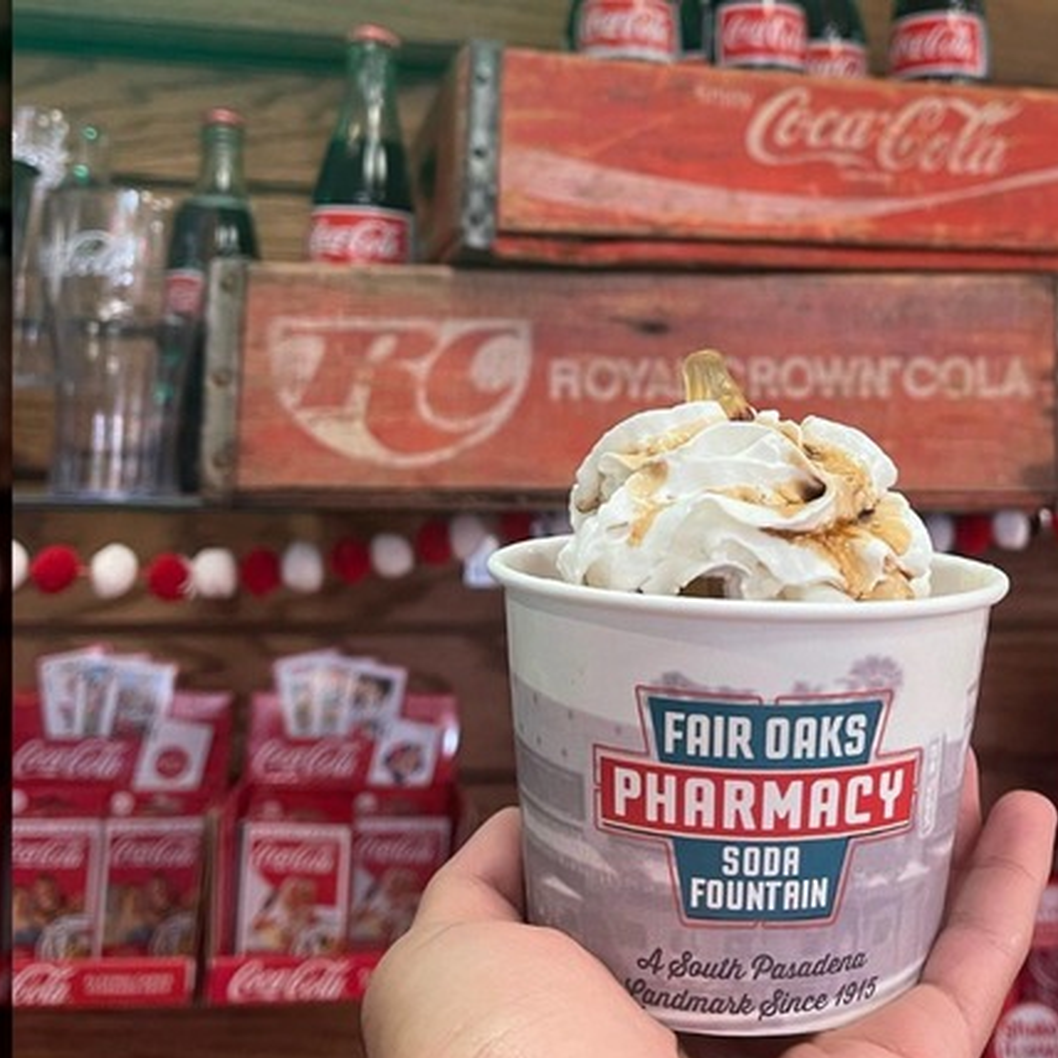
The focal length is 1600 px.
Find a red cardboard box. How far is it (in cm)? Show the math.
Position in the image: (327, 851)
Edges: (238, 1002), (421, 695)
Size in pixels = sqrt((421 - 238)^2 + (1002 - 695)^2) = 357 px
Real size ≈ 19.2 cm
Distance from the camera = focal length * real size / size in pixels = 1600 * 19.2 / 357 = 86.1 cm
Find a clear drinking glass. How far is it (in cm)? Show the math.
Position in the image: (110, 342)
Edges: (102, 189), (117, 498)
Size in pixels = sqrt((117 - 102)^2 + (498 - 189)^2) = 309 px
Real size ≈ 16.6 cm
Distance from the camera = focal length * real size / size in pixels = 1600 * 16.6 / 309 = 86.0 cm
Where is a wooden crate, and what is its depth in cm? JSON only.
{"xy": [619, 359], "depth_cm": 82.5}
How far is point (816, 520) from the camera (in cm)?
51.0
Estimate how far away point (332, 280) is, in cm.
82.1
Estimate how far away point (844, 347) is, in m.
0.842
